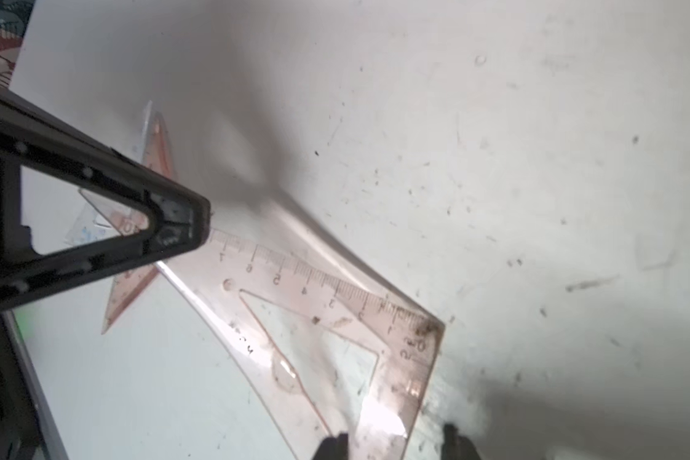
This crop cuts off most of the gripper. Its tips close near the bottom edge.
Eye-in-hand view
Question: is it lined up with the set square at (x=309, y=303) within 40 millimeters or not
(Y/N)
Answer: Y

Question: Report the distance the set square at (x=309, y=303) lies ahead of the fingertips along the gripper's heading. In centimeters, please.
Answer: Roughly 5.2 centimeters

